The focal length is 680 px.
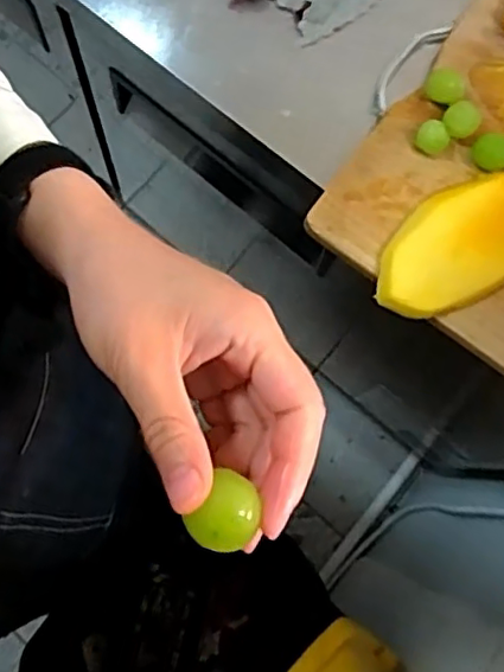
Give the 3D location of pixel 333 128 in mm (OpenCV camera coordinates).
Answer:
(68, -179, 570)

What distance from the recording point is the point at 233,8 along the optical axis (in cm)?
59.2

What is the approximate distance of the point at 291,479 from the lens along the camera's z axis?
241mm

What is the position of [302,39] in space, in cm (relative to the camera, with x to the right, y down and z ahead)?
(4.5, -26.9, 58.9)

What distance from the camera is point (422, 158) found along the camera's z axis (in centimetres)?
55.4

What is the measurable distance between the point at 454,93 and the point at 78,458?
40.7 centimetres

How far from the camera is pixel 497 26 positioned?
1.905 feet

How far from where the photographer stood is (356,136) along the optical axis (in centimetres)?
56.6

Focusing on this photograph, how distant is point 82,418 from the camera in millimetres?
407

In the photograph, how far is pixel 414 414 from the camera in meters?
1.006

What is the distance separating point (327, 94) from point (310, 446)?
42.1cm

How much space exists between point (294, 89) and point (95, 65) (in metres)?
0.258

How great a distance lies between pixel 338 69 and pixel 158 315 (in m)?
0.423

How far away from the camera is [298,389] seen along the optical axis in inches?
9.69

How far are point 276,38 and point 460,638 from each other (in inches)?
24.49

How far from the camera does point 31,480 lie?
0.368m

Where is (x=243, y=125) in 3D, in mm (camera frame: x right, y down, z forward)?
(-9, -187, 577)

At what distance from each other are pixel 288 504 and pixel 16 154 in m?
0.187
